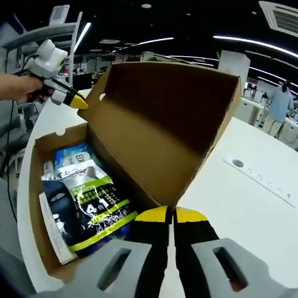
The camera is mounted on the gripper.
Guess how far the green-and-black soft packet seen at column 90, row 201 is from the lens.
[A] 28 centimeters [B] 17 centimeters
[B]
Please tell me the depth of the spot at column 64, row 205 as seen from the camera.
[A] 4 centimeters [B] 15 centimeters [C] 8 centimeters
[B]
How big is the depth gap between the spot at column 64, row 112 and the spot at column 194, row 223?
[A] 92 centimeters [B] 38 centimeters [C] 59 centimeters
[C]
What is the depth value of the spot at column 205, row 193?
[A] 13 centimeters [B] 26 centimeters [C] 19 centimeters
[B]
